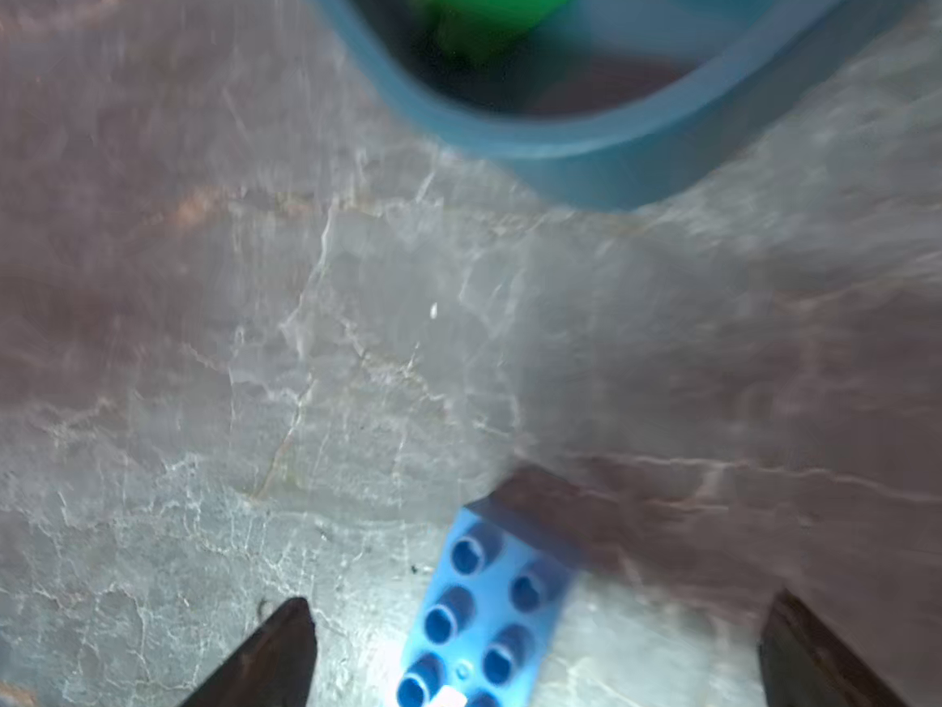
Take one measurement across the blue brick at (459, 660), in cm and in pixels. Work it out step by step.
Actual span ~ 3.3 cm
Edges: (407, 639), (532, 689)
Span in pixels = sqrt((532 - 407)**2 + (689 - 639)**2) = 135 px
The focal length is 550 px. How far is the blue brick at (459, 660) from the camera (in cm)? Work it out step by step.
Distance from the camera = focal length * actual span / span in pixels = 550 * 3.3 / 135 = 13.4 cm
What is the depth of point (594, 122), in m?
0.087
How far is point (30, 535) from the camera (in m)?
0.200
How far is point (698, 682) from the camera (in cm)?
13.1
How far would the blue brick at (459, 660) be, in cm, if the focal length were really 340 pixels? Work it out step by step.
Distance from the camera = focal length * actual span / span in pixels = 340 * 3.3 / 135 = 8.3 cm
